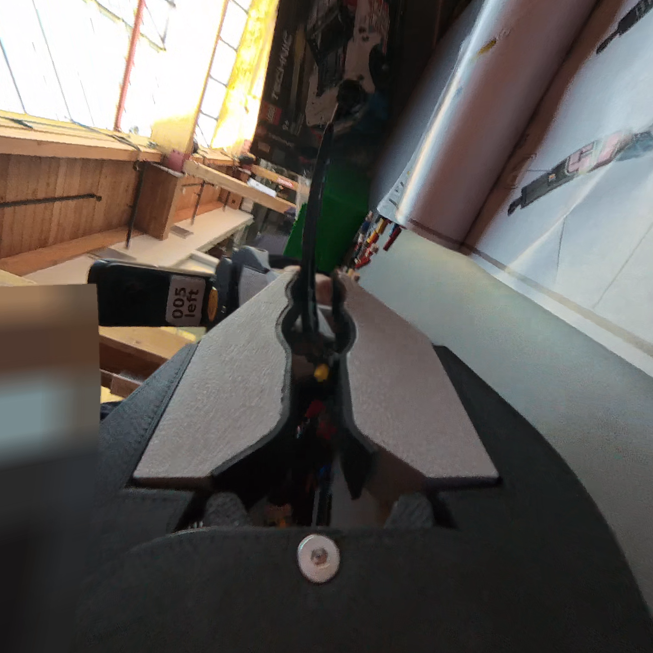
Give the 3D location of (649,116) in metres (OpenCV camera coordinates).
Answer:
(0.095, -0.062, 0.106)

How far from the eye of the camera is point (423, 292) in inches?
9.31

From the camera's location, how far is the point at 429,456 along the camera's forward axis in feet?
0.23

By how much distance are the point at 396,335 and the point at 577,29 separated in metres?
0.17

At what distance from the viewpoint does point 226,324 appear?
10.2 centimetres

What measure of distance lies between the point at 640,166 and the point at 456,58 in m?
0.39

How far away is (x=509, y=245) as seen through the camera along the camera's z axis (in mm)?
153

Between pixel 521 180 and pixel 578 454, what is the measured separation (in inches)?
4.78

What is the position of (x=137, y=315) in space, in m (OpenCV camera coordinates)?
(-0.131, -0.009, 0.248)

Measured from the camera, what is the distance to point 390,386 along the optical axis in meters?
0.08

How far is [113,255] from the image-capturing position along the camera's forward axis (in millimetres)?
4487

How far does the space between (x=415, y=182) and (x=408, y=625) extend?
193 mm

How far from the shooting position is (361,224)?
0.59 metres

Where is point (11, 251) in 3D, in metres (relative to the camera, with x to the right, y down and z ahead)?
(-3.164, -0.765, 3.529)

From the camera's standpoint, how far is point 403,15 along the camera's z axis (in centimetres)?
54.3

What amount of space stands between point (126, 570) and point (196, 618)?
12 millimetres

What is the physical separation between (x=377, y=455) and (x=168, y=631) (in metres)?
0.04

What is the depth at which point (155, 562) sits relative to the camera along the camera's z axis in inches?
1.98
